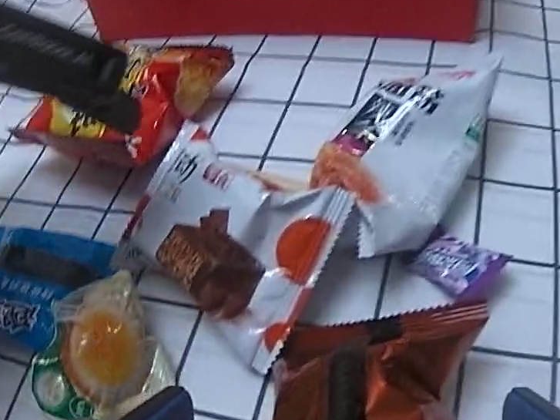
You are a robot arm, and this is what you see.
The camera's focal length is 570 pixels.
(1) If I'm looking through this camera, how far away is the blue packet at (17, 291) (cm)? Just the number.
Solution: 22.6
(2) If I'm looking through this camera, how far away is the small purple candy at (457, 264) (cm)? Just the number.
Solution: 23.8
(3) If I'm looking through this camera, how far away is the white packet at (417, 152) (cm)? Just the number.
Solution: 25.7
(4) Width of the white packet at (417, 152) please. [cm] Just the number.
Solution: 6.0
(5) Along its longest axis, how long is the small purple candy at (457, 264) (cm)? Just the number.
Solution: 3.7
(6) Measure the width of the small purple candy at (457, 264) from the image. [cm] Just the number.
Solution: 2.4
